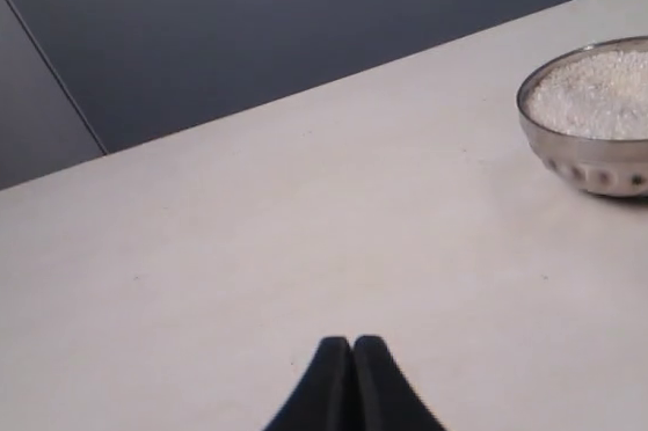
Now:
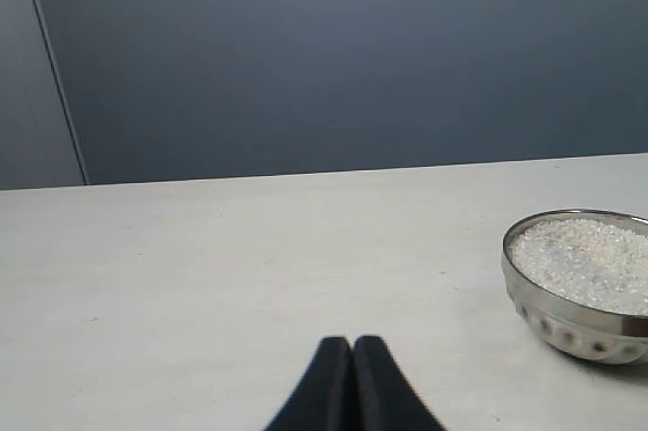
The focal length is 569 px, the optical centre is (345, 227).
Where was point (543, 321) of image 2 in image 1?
[574, 169]
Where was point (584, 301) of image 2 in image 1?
[613, 136]
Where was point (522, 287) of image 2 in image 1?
[545, 140]
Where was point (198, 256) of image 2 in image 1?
[222, 195]
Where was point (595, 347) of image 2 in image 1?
[633, 180]
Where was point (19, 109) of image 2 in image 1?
[21, 99]
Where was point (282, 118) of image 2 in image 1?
[274, 39]
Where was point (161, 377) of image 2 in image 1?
[212, 314]
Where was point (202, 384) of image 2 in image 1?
[250, 312]
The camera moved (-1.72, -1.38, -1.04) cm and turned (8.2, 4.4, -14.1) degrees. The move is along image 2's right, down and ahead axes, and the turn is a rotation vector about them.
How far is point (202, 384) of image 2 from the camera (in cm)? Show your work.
Same point in image 1: (250, 312)
Lens distortion: small
Without the rotation = (250, 312) rotated by (-8.2, -4.4, 14.1) degrees = (172, 366)
Shift in x = 172 - 202 = -30 px
Pixels from centre = 172 - 345 = -173 px
Depth = (focal length * move right - pixels from centre * move ahead) / shift = (569 * (-1.72) - (-173) * (-1.04)) / (-30) = (-978.68 - 179.92) / (-30) = -1158.6 / (-30) = 38.6 cm
